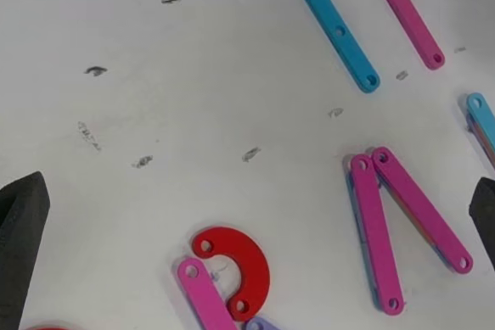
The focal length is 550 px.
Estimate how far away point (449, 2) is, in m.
0.53
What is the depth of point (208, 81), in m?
0.43
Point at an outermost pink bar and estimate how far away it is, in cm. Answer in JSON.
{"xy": [363, 175], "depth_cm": 44.3}
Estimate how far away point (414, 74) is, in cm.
49.8
